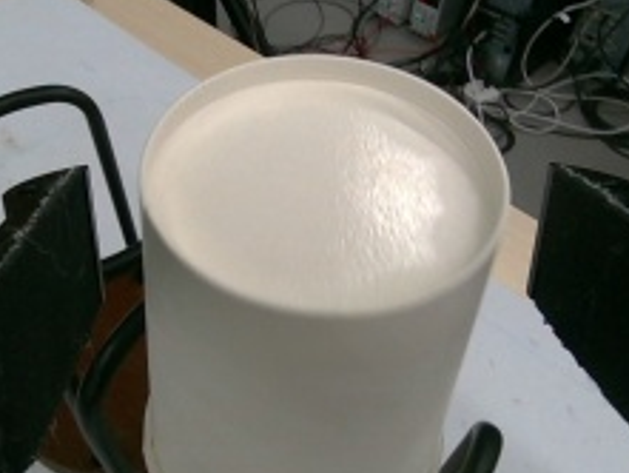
In camera coordinates, the top cup at pixel [320, 312] has a depth of 73 mm.
In the real scene, the point at [52, 300] and the top cup at pixel [320, 312] are separated by 40 mm, point to point.
Going straight from the point at [192, 243] to the point at [24, 101] covers 161 mm.
In this image, the depth of the point at [24, 101] is roughly 205 mm.
The point at [192, 243] appears at a camera distance of 77 mm.
The point at [212, 331] appears at a camera distance of 81 mm.
